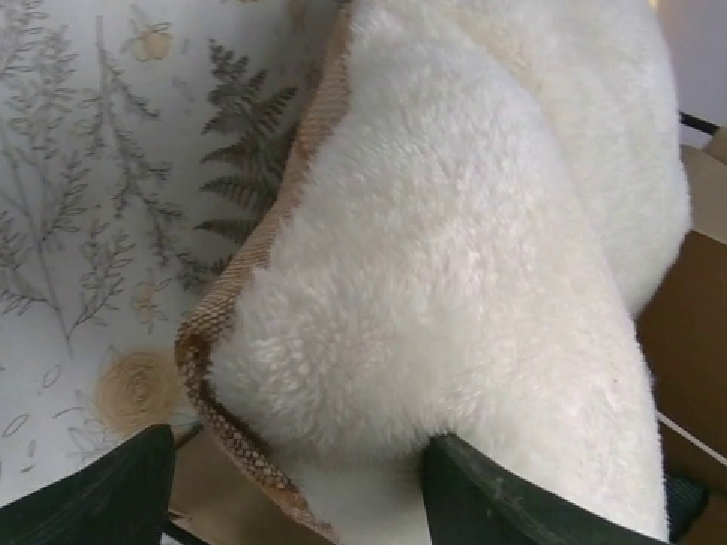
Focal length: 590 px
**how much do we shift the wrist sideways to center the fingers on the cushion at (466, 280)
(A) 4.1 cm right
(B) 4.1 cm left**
(A) 4.1 cm right

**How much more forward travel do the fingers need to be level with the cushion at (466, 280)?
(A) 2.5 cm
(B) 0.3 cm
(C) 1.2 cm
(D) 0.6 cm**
(A) 2.5 cm

